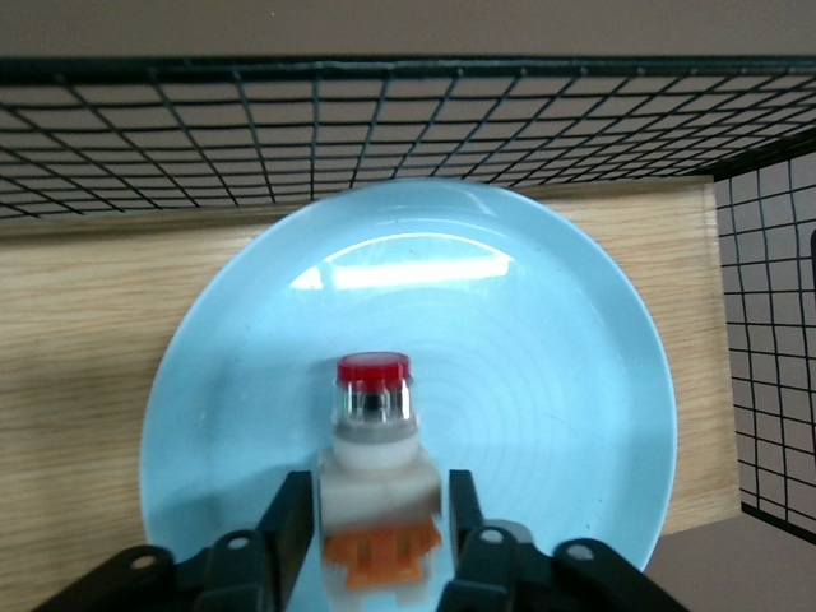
Operator: left or right to line up w/ the pale light-blue plate @ (536, 344)?
A: left B: right
Robot: B
Operator: sideways offset the red button @ (374, 440) vs gripper
Robot: left by 0.002m
Operator: Measured only along the gripper's pointing direction, how far away from the fingertips is the pale light-blue plate @ (536, 344)?
A: 0.117m B: 0.062m C: 0.220m
Robot: B
Operator: Do the fingers need to come up or go down in the wrist cam's view to aim at the red button @ (374, 440)?
A: up B: down
Robot: A
Operator: Looking through the gripper camera, what's the vertical distance between the gripper's aim line and the pale light-blue plate @ (536, 344)?
A: down by 0.042m B: up by 0.042m
Robot: B
Operator: How far into the scene is the red button @ (374, 440), counting from the camera?
A: 0.159m B: 0.324m
Robot: A
